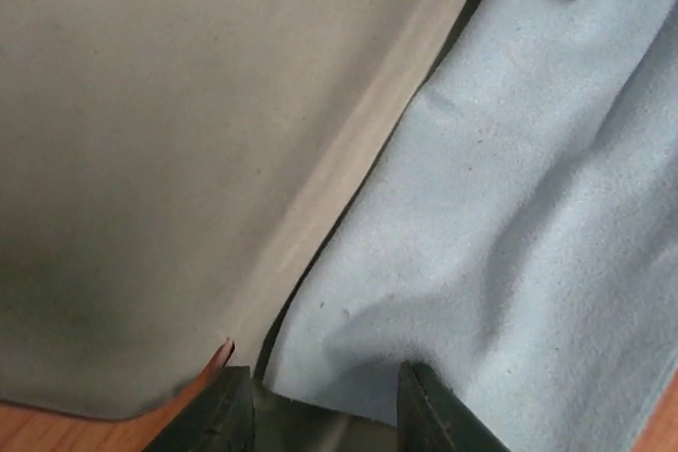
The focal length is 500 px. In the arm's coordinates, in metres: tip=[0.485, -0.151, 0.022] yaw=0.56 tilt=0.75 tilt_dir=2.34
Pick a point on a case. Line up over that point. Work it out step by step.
Case: pixel (106, 140)
Going straight down, the gripper lands at: (331, 395)
Error right in the image ≈ -0.062 m
Error up in the image ≈ 0.066 m
Image right, in the arm's axes = (cos(yaw), sin(yaw)) = (cos(0.56), sin(0.56)) = (0.847, 0.531)
Image up, in the arm's axes = (-sin(yaw), cos(yaw)) = (-0.531, 0.847)
Move = error right × image right + error up × image up = -0.062 × (0.847, 0.531) + 0.066 × (-0.531, 0.847) = (-0.088, 0.023) m
Target = tip + move = (0.485, -0.151) + (-0.088, 0.023) = (0.397, -0.128) m
Length of the move = √((-0.088)² + 0.023²) = 0.091 m
Lined up to begin with (within 0.02 m)? 0.091 ≥ 0.02, so no
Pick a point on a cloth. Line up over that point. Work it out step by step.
Cloth: pixel (524, 192)
Going straight down, the gripper lands at: (331, 395)
Error right in the image ≈ 0.043 m
Error up in the image ≈ 0.043 m
Image right, in the arm's axes = (cos(yaw), sin(yaw)) = (cos(0.56), sin(0.56)) = (0.847, 0.531)
Image up, in the arm's axes = (-sin(yaw), cos(yaw)) = (-0.531, 0.847)
Move = error right × image right + error up × image up = 0.043 × (0.847, 0.531) + 0.043 × (-0.531, 0.847) = (0.014, 0.059) m
Target = tip + move = (0.485, -0.151) + (0.014, 0.059) = (0.499, -0.092) m
Length of the move = √(0.014² + 0.059²) = 0.061 m
Lined up to begin with (within 0.02 m)? 0.061 ≥ 0.02, so no
